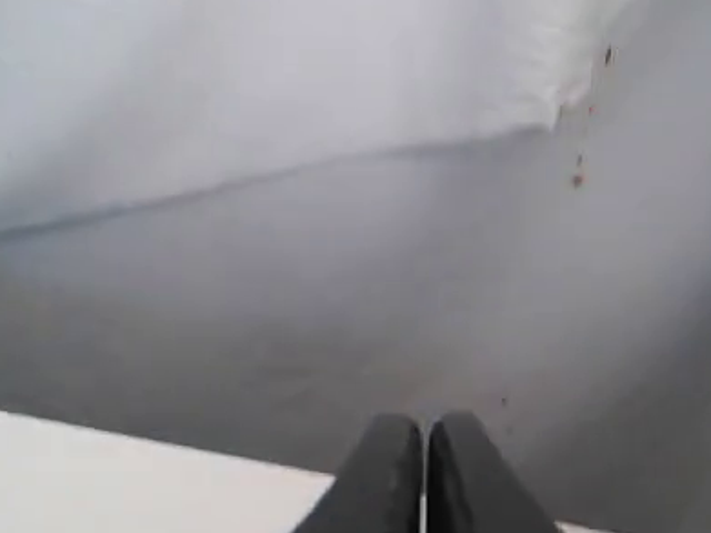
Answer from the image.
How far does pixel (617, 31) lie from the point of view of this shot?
I'd estimate 74.6 centimetres.

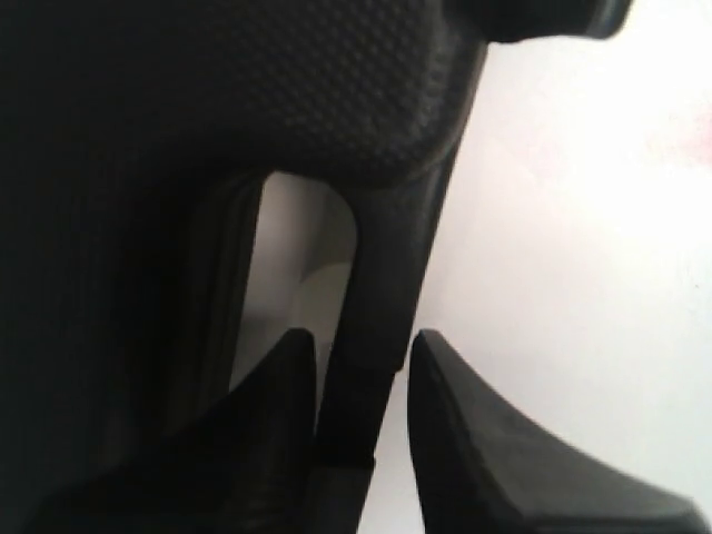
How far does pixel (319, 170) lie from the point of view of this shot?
I'd estimate 8.0 centimetres.

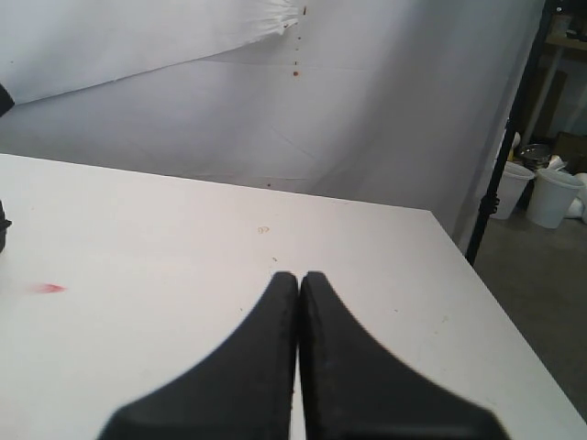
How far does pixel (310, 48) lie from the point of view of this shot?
I'd estimate 89.7 centimetres.

